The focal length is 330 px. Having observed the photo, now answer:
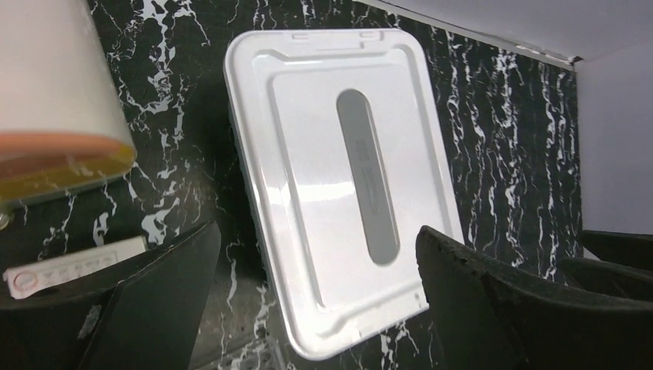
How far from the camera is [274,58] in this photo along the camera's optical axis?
11.31 inches

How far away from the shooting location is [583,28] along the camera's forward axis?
2.095 ft

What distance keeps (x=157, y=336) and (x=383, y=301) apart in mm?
250

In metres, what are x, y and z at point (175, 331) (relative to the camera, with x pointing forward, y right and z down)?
(0.105, -0.046, 0.046)

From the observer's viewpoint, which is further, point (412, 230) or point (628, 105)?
point (628, 105)

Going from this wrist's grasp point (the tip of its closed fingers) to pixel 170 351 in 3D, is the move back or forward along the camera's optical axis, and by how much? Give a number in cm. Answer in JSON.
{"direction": "back", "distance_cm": 4.8}

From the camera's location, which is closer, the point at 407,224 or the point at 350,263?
the point at 350,263

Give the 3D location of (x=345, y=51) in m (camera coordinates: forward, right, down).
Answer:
(0.314, 0.023, -0.129)

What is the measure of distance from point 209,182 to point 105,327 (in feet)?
1.133

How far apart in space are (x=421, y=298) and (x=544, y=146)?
1.778ft

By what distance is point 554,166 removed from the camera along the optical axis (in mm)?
696

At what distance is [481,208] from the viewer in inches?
23.45

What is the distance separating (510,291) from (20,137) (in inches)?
7.84

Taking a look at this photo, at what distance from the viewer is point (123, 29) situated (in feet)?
1.224

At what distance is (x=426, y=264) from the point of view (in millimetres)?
133

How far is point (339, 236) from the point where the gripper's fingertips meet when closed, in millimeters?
149

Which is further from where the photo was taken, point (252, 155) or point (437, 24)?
point (437, 24)

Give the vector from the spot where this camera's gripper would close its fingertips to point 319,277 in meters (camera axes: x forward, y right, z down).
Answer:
(0.132, 0.002, 0.058)

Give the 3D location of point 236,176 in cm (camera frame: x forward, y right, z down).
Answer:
(41.7, -10.5, -1.5)

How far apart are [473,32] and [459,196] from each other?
0.311 meters

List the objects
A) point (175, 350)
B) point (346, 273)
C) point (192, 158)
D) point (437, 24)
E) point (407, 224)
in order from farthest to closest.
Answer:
point (437, 24) → point (192, 158) → point (407, 224) → point (346, 273) → point (175, 350)

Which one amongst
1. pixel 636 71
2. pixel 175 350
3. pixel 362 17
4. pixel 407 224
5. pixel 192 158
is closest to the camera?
pixel 175 350

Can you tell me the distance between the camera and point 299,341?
269 mm

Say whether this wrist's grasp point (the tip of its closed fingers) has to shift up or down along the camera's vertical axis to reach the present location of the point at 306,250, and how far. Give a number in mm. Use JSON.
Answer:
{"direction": "down", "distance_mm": 34}

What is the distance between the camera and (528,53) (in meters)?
0.683

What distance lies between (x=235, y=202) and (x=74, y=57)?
0.247 meters

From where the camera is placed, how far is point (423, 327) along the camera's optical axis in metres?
0.525
